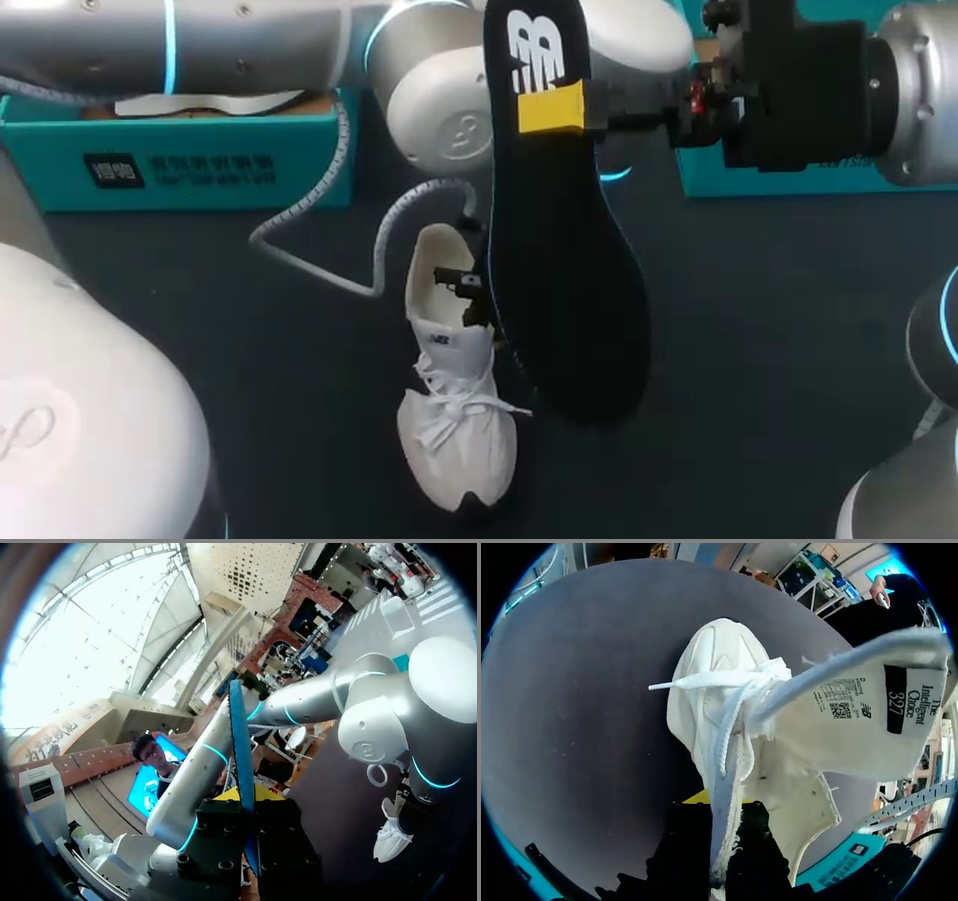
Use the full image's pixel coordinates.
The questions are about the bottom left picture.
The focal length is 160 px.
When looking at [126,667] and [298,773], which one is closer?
[298,773]

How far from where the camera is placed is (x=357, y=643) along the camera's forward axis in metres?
2.864

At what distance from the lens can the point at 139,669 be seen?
4993mm

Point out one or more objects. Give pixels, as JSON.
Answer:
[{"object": "insole", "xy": [242, 752]}]

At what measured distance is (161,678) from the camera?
623.6cm

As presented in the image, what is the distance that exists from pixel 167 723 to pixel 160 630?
422.9 cm

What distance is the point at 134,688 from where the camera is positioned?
5275mm

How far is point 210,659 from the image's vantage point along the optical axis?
6.898m

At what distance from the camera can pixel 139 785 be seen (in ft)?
4.368

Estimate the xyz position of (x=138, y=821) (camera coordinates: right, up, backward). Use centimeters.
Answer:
(-190.2, -162.6, -179.7)

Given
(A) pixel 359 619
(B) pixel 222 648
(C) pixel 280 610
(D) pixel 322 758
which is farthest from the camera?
(B) pixel 222 648

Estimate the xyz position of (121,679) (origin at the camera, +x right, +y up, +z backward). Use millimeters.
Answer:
(-4987, 1831, -4365)

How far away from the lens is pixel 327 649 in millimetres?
4809

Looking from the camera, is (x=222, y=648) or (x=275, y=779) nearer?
(x=275, y=779)

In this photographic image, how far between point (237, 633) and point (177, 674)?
3600mm

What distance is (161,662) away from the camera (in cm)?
588.7

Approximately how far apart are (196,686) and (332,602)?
24.183 feet

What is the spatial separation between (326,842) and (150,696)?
305.28 inches
